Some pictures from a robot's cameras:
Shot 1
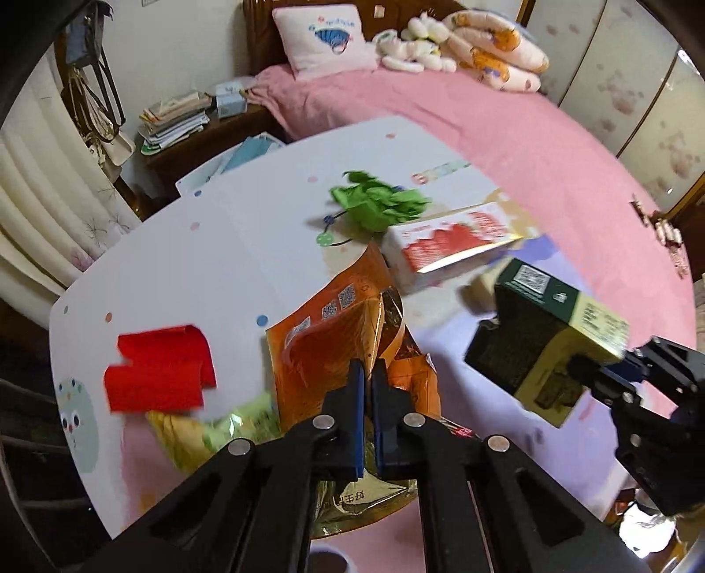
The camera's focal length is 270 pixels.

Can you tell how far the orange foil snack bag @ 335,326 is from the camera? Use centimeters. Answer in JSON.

{"estimate_cm": 14.3}

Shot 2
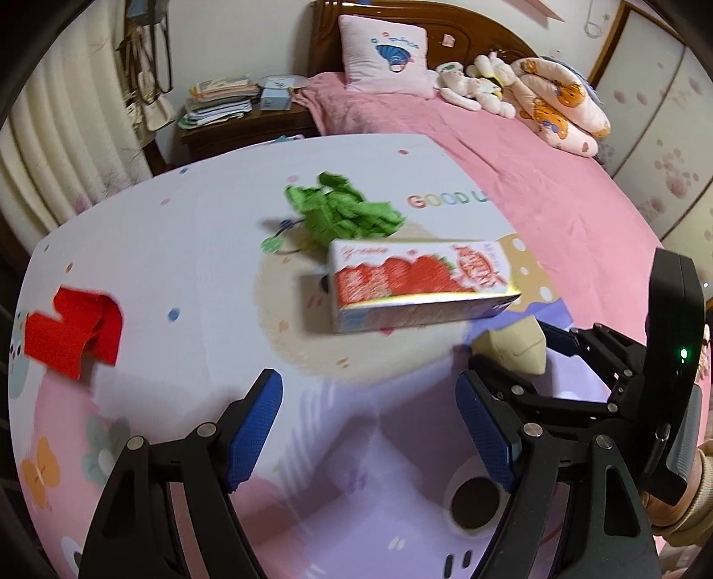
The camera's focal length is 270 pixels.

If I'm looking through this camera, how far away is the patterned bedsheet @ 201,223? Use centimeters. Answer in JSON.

{"estimate_cm": 21.4}

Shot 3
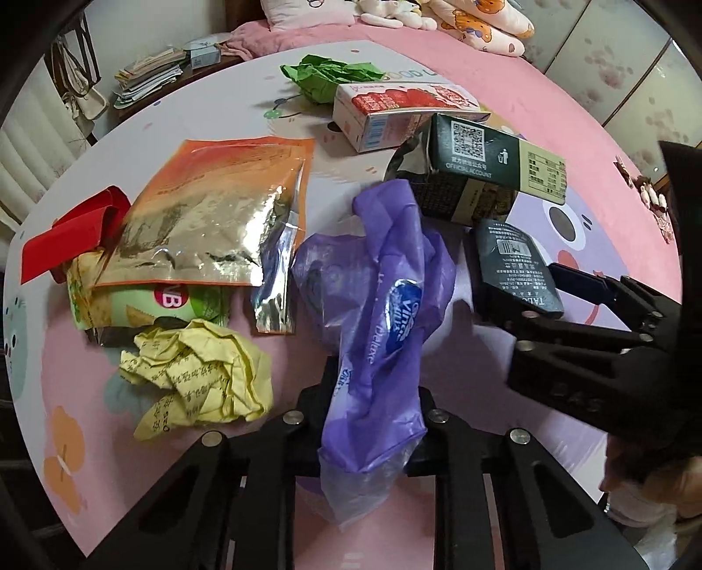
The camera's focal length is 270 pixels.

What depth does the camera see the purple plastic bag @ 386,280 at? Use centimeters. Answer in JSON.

{"estimate_cm": 9.2}

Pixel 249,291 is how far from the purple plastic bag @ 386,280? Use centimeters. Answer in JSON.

{"estimate_cm": 8.9}

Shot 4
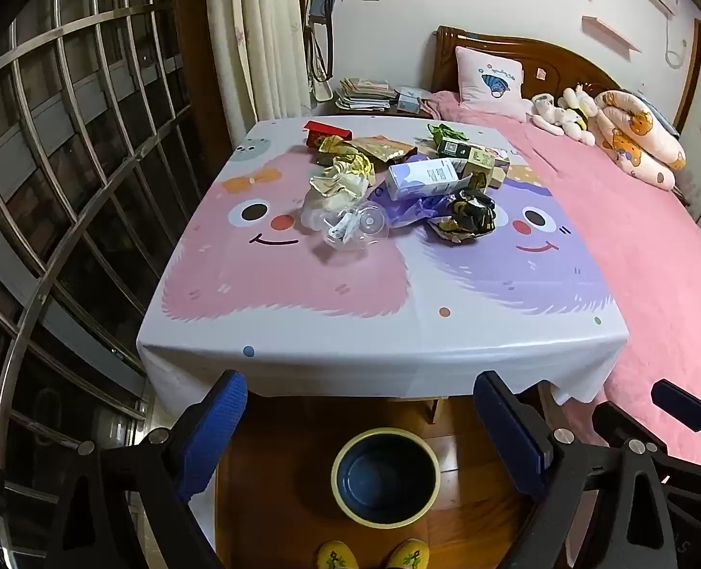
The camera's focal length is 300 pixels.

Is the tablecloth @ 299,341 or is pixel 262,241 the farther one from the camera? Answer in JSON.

{"estimate": "pixel 262,241"}

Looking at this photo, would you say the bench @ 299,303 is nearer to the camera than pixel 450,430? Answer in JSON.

{"estimate": true}

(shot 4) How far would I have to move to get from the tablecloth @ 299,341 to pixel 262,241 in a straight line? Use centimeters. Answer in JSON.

{"estimate_cm": 14.5}

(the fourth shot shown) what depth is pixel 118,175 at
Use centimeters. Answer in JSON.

{"estimate_cm": 49.1}

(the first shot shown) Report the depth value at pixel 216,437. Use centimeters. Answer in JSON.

{"estimate_cm": 14.5}

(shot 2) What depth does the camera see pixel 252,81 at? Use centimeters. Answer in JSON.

{"estimate_cm": 73.4}

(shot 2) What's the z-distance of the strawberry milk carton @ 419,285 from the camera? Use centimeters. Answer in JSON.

{"estimate_cm": 16.0}

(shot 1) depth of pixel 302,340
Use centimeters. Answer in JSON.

{"estimate_cm": 15.8}

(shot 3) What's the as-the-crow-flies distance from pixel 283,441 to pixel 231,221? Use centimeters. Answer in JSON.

{"estimate_cm": 9.8}

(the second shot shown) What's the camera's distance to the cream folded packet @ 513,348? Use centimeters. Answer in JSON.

{"estimate_cm": 16.2}

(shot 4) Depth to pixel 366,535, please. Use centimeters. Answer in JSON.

{"estimate_cm": 58.1}

